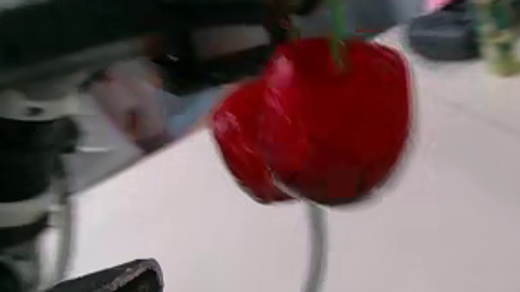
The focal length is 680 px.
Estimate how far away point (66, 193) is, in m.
0.33
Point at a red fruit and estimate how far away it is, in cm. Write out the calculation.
Position in the image: (337, 122)
Edge pixels: (262, 118), (411, 126)
Apparent size = √((411 - 262)² + (126 - 118)²) = 149 px
Real size ≈ 2.4 cm
Distance from the camera = focal length × real size / apparent size = 680 × 2.4 / 149 = 11.0 cm
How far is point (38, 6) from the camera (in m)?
0.15
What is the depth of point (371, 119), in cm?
10.2
